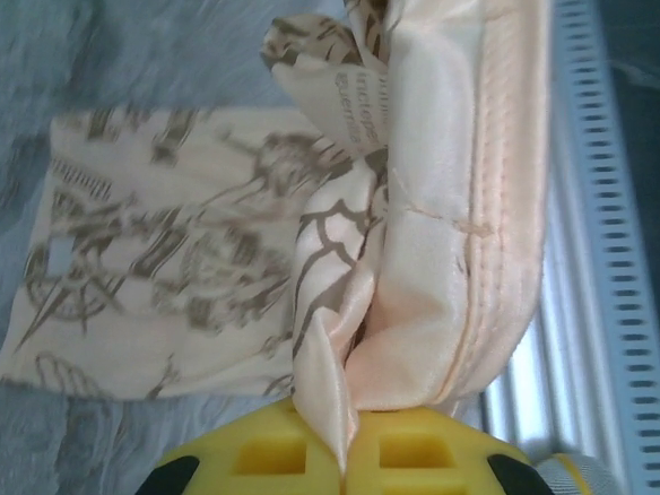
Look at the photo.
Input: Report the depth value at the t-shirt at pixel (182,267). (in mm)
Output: 341 mm
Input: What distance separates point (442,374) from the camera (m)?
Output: 0.069 m
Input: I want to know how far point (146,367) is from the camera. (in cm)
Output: 32.8 cm
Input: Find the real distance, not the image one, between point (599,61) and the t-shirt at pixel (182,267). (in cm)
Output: 37.9 cm
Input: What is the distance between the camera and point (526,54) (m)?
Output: 0.069 m
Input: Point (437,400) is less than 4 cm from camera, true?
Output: nope
